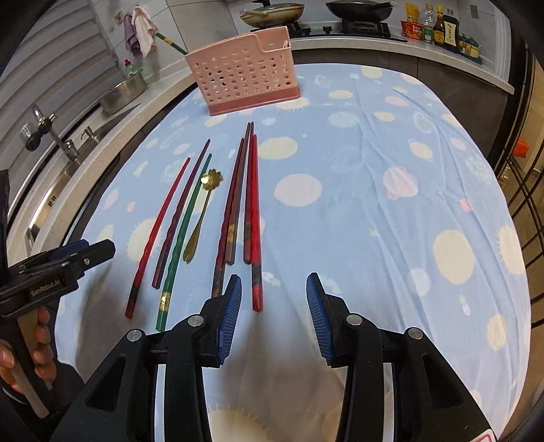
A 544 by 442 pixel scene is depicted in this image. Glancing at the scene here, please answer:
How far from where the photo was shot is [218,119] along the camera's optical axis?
351 mm

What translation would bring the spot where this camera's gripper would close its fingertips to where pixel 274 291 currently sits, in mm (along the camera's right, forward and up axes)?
(0, 33, -13)

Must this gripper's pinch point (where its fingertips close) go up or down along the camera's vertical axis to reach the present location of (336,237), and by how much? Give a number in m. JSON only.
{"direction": "up", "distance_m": 0.029}

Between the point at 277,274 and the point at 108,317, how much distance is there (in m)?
0.212

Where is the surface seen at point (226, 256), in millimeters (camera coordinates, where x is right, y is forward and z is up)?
(-41, 185, -25)

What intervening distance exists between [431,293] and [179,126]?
496 mm

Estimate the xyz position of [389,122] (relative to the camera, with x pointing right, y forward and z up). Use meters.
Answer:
(0.171, 0.248, 0.156)

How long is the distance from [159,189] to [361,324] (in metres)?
0.298

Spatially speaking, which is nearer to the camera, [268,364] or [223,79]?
[268,364]

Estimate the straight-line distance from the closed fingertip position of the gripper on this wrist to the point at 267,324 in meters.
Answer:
0.042

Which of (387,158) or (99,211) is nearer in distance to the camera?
(387,158)

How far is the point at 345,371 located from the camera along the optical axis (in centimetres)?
11.7

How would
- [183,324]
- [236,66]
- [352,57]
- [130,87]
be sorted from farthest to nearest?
[130,87]
[352,57]
[236,66]
[183,324]

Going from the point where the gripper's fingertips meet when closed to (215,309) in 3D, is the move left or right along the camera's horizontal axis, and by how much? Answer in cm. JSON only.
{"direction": "left", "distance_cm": 2.7}

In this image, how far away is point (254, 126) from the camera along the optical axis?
30.3cm

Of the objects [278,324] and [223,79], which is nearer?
[278,324]

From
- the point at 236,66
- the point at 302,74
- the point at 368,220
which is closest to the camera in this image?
the point at 368,220

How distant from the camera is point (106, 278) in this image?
209mm

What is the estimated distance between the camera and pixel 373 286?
0.145 meters

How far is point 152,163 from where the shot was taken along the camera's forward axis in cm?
32.3

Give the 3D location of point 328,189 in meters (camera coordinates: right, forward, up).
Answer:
(0.056, 0.204, 0.039)

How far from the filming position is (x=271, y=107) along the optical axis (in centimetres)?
32.9

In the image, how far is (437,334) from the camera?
0.109 meters

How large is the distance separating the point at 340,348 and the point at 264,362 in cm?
9.0

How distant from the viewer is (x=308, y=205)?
0.652ft

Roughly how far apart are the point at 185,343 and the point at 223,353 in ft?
0.053

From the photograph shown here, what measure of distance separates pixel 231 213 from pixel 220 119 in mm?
240
